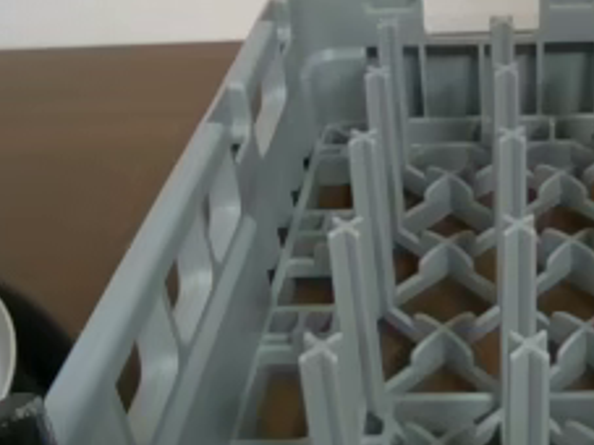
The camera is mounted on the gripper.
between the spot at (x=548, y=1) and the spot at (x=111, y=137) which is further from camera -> spot at (x=111, y=137)
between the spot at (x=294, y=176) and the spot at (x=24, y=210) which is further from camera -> spot at (x=24, y=210)
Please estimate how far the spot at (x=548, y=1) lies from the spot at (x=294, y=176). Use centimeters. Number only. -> 15.9
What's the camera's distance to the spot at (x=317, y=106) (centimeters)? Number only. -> 45.3
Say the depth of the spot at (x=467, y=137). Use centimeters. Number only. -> 45.5
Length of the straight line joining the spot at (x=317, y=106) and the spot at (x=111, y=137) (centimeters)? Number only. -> 14.9
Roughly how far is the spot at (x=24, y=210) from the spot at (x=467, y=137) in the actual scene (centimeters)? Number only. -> 23.7
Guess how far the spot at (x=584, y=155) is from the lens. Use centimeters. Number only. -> 41.9
